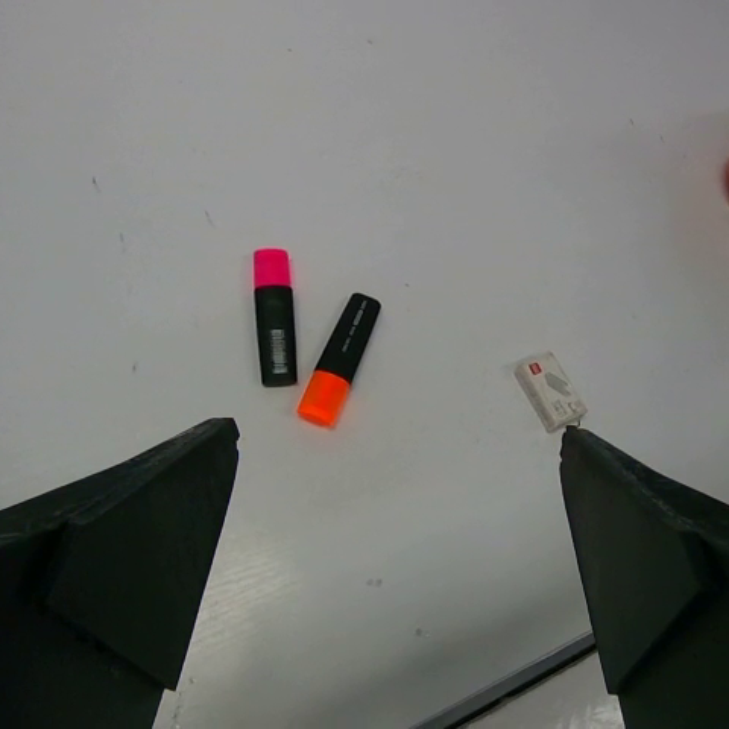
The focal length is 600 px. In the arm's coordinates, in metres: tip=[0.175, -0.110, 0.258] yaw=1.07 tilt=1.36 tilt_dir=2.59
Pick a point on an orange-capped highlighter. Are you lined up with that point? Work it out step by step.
Orange-capped highlighter: pixel (322, 401)
Where the gripper would land if it went straight down: (318, 574)
Offset right in the image ~ -0.008 m
Offset up in the image ~ 0.108 m
Image right, in the arm's axes = (cos(yaw), sin(yaw)) = (cos(1.07), sin(1.07)) = (0.480, 0.877)
Image up, in the arm's axes = (-sin(yaw), cos(yaw)) = (-0.877, 0.480)
Move = offset right * image right + offset up * image up = -0.008 * (0.480, 0.877) + 0.108 * (-0.877, 0.480) = (-0.099, 0.045) m
Goal = tip + move = (0.175, -0.110) + (-0.099, 0.045) = (0.076, -0.065) m
Length of the move = sqrt((-0.099)**2 + 0.045**2) = 0.109 m
Lined up (within 0.02 m)? 0.109 >= 0.02, so no
